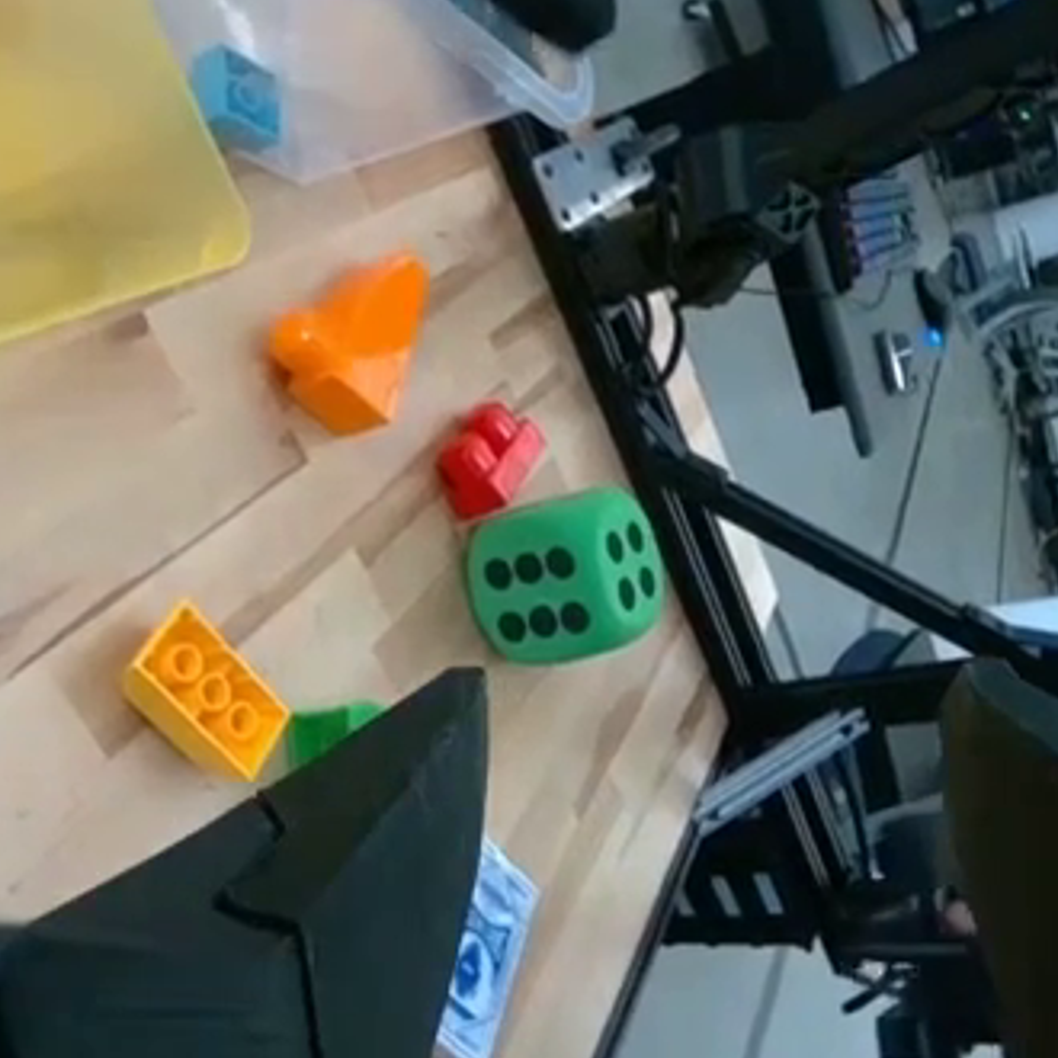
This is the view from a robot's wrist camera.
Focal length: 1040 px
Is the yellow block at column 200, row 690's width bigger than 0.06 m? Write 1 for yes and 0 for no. 0
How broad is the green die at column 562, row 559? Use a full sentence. The physical width of the green die at column 562, row 559 comes out to 0.103 m.
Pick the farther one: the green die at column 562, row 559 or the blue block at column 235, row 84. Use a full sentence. For the green die at column 562, row 559 versus the blue block at column 235, row 84, the deeper object is the green die.
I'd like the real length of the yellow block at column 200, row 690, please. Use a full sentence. In real life, the yellow block at column 200, row 690 is about 0.062 m long.
